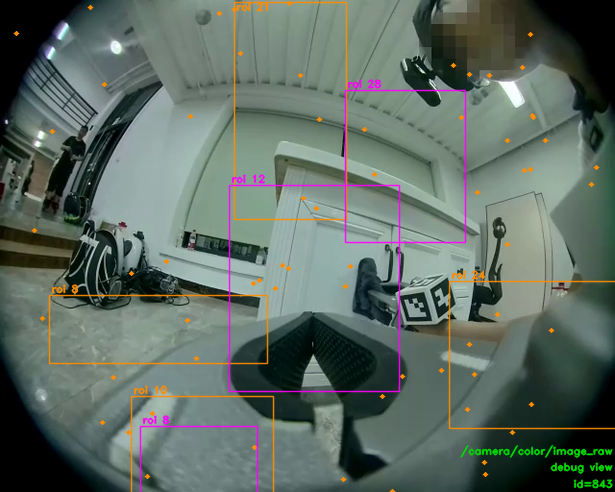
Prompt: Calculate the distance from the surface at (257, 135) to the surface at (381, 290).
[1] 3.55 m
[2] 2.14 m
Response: 2

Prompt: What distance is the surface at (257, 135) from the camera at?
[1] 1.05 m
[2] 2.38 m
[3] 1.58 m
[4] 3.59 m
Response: 3

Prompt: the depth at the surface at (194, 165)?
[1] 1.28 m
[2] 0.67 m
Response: 1

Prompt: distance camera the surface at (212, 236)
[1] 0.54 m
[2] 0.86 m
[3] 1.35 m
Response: 3

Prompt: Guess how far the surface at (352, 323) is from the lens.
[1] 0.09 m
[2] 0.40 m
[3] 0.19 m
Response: 1

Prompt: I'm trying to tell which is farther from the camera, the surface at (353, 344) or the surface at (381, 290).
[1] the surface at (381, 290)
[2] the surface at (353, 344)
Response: 1

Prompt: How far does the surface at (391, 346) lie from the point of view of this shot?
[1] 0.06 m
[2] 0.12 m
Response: 1

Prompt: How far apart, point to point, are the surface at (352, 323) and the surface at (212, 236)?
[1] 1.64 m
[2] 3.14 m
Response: 1

